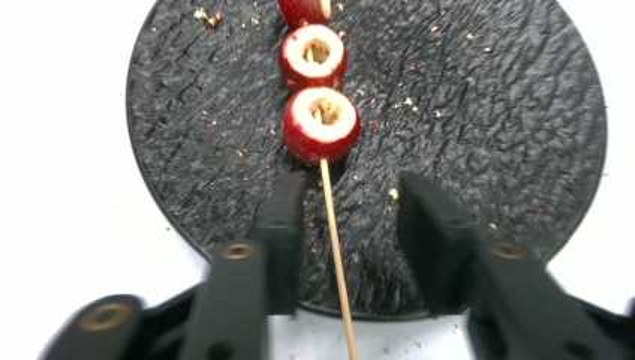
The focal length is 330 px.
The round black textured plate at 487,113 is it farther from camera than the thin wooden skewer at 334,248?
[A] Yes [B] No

[A] Yes

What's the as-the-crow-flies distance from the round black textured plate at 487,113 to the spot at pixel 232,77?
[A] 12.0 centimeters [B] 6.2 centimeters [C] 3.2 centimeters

[A] 12.0 centimeters

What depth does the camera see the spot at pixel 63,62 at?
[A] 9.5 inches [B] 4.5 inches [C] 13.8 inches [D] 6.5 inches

[D] 6.5 inches

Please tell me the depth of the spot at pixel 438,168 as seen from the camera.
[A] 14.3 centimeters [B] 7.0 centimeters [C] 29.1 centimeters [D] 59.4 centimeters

[A] 14.3 centimeters

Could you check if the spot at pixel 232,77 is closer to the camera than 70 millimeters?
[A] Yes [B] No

[B] No

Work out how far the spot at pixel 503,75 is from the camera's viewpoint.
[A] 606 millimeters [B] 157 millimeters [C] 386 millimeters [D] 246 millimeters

[B] 157 millimeters

